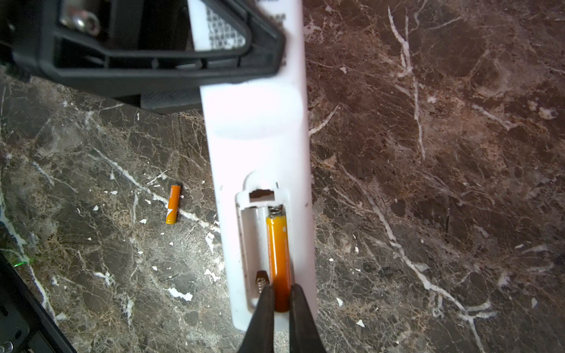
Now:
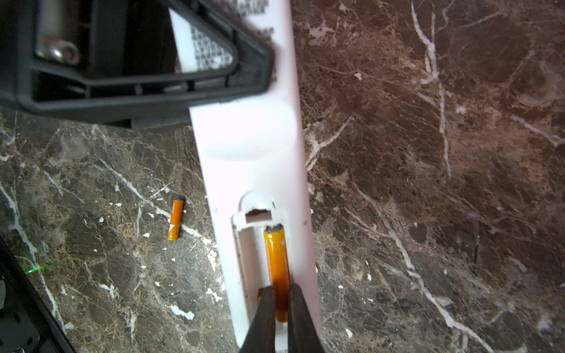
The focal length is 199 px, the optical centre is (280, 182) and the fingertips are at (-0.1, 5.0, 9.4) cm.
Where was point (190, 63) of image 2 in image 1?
[204, 43]
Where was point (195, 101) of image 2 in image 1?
[207, 80]
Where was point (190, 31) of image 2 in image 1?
[206, 12]
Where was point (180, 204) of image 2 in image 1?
[178, 189]
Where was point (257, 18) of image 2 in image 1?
[270, 4]
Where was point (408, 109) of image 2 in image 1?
[387, 99]
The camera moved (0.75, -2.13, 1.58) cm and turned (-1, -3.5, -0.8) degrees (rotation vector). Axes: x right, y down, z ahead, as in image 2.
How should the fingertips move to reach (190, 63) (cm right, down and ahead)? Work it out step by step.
Match in image 1: (204, 43)
Lens distortion: small
Corrected for the turn = (204, 43) rotated by (1, 3.5, 0.8) degrees = (219, 40)
Disparity in x = 219 - 190 = 29 px
Pixels from centre = 219 - 280 = -61 px
Depth = (focal length · move right - pixels from centre · move ahead) / disparity = (199 · 0.75 - (-61) · 1.58) / 29 = (149.25 - (-96.38)) / 29 = 245.63 / 29 = 8.5 cm
Right of the camera ≈ -3.8 cm
Down from the camera ≈ -4.8 cm
From the fingertips = (right, down, depth) - fingertips = (-3.8, -4.8, 8.5) - (-0.1, 5.0, 9.4) = (-3.7, -9.8, -0.9) cm
Would closing now pinch that exact spot? no
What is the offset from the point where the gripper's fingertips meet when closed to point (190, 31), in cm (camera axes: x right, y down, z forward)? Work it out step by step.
Match in image 1: (206, 12)
Lens distortion: small
Corrected for the turn = (206, 12) rotated by (1, 3.5, 0.8) degrees = (221, 9)
Disparity in x = 221 - 190 = 31 px
Pixels from centre = 221 - 280 = -59 px
Depth = (focal length · move right - pixels from centre · move ahead) / disparity = (199 · 0.75 - (-59) · 1.58) / 31 = (149.25 - (-93.22)) / 31 = 242.47 / 31 = 7.8 cm
Right of the camera ≈ -3.5 cm
Down from the camera ≈ -5.6 cm
From the fingertips = (right, down, depth) - fingertips = (-3.5, -5.6, 7.8) - (-0.1, 5.0, 9.4) = (-3.4, -10.6, -1.6) cm
Would closing now pinch that exact spot? no
